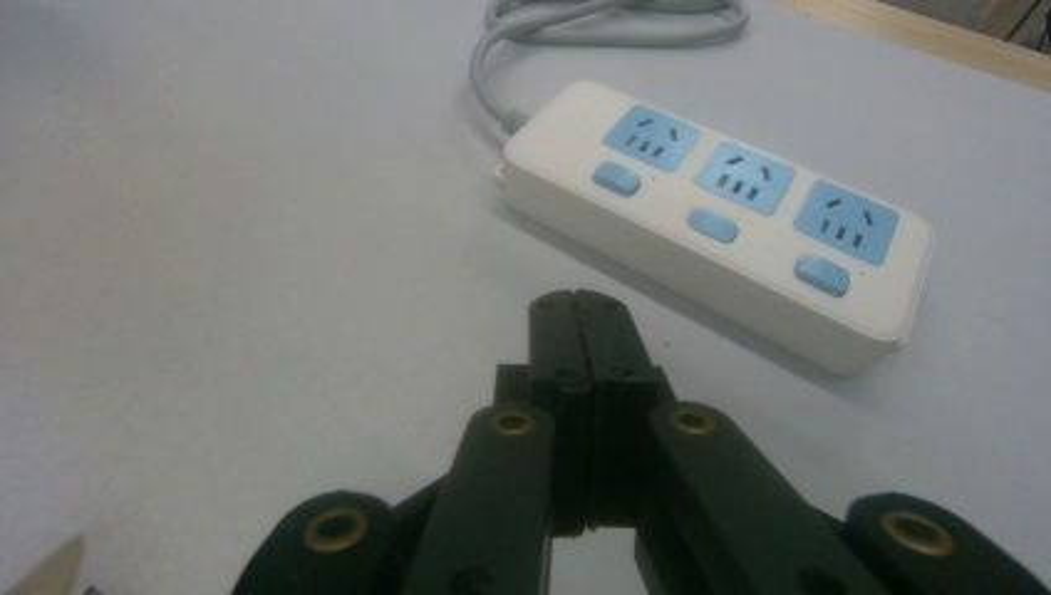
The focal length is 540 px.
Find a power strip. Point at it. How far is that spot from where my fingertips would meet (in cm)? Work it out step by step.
Where the fingertips would meet: pixel (567, 328), depth: about 11.2 cm
Power strip: pixel (782, 249), depth: about 19.8 cm
Ahead = object depth - fingertip depth = 19.8 - 11.2 = 8.6 cm
Right of the fingertips: about 8.6 cm
Down from the fingertips: about -2.4 cm
Distance = sqrt(ahead^2 + right^2 + down^2) = sqrt(8.6^2 + 8.6^2 + (-2.4)^2) = 12.4 cm
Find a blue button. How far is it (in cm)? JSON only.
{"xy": [819, 271], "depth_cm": 19.0}
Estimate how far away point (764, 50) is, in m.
0.325
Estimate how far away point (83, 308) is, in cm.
20.8
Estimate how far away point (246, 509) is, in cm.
16.9
